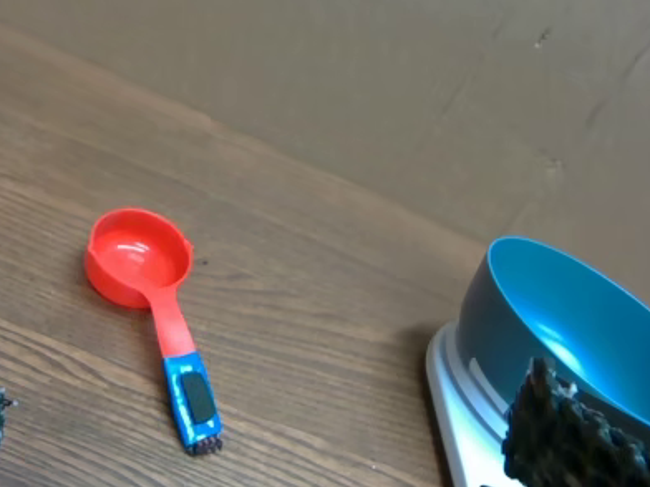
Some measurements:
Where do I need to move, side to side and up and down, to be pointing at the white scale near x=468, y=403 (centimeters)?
13.0 cm right; 19.1 cm down
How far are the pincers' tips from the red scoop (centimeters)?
26.2 cm
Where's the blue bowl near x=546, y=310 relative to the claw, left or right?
right
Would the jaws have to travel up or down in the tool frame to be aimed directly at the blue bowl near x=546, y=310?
down
